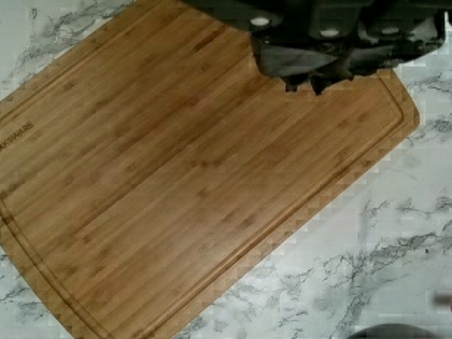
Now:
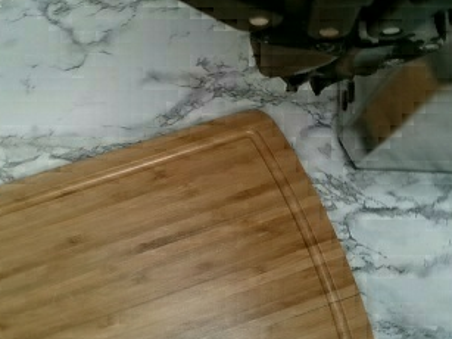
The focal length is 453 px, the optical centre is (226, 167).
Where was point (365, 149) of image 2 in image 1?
out of view
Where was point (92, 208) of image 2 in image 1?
[151, 34]
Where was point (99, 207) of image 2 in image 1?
[156, 31]
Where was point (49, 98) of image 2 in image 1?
out of view
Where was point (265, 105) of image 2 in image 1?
out of view
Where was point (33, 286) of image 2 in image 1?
[134, 97]
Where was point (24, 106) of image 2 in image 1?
out of view
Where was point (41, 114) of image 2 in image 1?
out of view
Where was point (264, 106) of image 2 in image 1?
out of view
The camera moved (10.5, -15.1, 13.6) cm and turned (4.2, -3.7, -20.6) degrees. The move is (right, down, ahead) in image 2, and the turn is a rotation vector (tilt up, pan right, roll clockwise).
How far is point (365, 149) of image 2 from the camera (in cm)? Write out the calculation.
In image 1: out of view, so can't triangulate
Depth ≈ 33.5 cm
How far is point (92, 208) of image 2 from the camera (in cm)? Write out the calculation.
In image 1: (151, 34)
Lens distortion: small
Corrected for the turn = (151, 34) rotated by (-4.2, 3.7, 20.6) degrees = (226, 57)
Disparity in y = 57 - 208 = -151 px
Pixels from centre = 57 - 167 = -110 px
Depth = (focal length * move down - pixels from centre * move ahead) / disparity = (453 * (-15.1) - (-110) * 13.6) / (-151) = (-6840.3 - (-1496)) / (-151) = -5344.3 / (-151) = 35.4 cm
